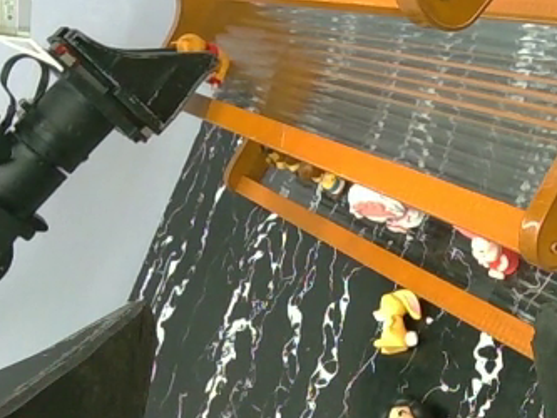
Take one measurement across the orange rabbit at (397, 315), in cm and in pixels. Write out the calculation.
Physical size ≈ 4.9 cm
Edges: (396, 291), (399, 352)
Size in the image = √((399 - 396)² + (352 - 291)²) = 61 px
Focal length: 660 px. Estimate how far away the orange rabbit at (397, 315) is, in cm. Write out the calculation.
Distance = focal length · physical size / size in the image = 660 · 4.9 / 61 = 53.0 cm
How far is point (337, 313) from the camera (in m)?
0.596
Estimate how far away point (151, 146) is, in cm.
89.8
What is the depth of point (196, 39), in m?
0.634
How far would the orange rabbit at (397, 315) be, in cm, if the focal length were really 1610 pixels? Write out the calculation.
Distance = focal length · physical size / size in the image = 1610 · 4.9 / 61 = 129.3 cm
